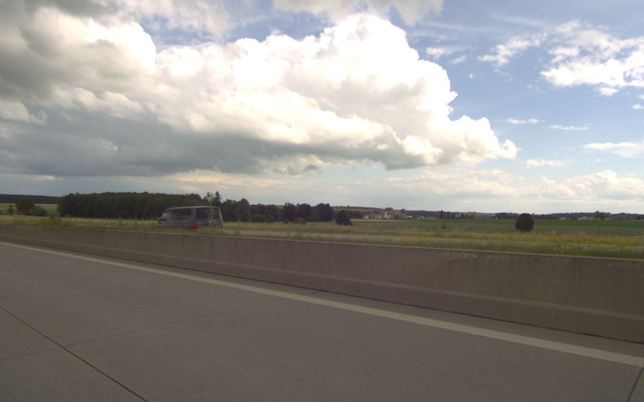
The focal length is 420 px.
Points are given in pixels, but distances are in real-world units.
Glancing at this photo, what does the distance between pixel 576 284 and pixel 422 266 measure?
7.05 feet

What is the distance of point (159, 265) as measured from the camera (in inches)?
474

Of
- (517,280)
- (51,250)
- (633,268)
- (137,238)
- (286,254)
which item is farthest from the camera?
(51,250)

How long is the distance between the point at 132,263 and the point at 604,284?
1204 centimetres

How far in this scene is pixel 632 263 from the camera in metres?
4.75

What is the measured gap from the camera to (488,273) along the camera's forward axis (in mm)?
5897

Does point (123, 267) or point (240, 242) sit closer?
point (240, 242)

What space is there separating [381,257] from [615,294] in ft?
11.1

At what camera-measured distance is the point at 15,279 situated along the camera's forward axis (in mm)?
9894

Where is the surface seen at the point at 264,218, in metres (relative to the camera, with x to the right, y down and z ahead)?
(-2.61, 0.80, 19.39)

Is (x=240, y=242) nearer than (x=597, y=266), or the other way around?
(x=597, y=266)

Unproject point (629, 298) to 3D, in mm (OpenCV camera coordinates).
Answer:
(3545, 1093, 4721)

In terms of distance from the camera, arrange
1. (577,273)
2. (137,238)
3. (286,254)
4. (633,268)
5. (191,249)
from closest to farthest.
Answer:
(633,268), (577,273), (286,254), (191,249), (137,238)

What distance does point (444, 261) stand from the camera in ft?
20.8

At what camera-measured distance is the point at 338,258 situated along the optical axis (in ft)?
25.5

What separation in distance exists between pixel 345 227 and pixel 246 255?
2816 centimetres

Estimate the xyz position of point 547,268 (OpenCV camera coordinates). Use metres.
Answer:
(2.94, 0.85, 5.38)

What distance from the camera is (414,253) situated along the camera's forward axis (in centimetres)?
672

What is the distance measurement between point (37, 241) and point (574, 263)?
23349mm

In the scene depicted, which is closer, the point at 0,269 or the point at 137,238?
the point at 0,269

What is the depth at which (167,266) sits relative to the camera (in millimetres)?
11880

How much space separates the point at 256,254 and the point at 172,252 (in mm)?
3768

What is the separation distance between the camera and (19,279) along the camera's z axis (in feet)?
32.6
